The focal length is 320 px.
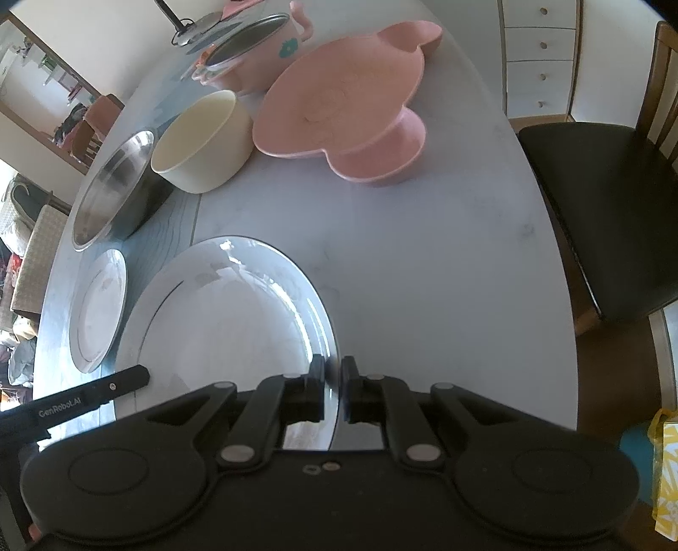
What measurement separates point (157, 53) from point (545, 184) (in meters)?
1.403

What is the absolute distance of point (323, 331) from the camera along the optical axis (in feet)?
0.491

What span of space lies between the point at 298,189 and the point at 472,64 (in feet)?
0.730

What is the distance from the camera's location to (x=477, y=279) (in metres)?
0.175

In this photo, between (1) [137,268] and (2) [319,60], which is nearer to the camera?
(2) [319,60]

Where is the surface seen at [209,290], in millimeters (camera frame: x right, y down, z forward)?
(-83, 1, 203)

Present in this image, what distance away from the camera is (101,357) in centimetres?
27.1

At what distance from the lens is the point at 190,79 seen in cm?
49.3

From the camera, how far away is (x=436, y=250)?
0.626ft

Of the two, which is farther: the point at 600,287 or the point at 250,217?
the point at 600,287

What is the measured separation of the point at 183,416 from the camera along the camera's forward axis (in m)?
0.074

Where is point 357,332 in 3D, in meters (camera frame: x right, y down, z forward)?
(0.016, 0.027, 0.192)

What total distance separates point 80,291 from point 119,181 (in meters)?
0.174

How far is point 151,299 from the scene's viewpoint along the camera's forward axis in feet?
0.681

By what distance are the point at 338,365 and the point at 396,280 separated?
80mm

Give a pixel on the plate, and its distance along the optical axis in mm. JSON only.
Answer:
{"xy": [229, 322], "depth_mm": 195}

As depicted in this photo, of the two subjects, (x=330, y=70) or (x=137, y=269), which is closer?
(x=330, y=70)

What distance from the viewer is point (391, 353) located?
7.09 inches
